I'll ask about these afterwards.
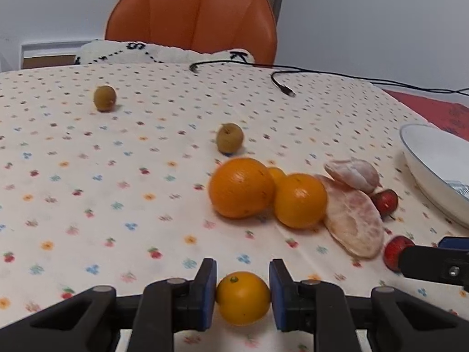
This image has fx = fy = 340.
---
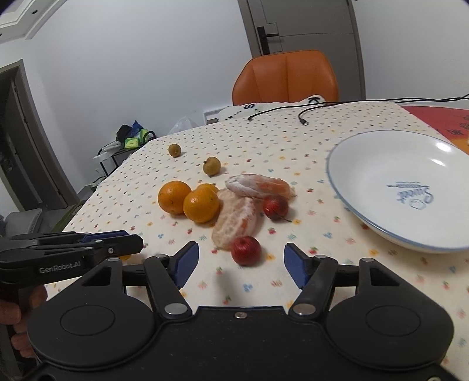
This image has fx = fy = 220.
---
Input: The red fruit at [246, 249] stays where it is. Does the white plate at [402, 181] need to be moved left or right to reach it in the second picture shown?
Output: Left.
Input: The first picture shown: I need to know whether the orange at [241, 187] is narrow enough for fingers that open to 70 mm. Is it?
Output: Yes.
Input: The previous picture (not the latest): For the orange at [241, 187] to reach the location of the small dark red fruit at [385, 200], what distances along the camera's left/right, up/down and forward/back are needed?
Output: 115 mm to the right / 10 mm down / 41 mm forward.
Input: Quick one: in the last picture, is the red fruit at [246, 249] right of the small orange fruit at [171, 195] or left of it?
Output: Right.
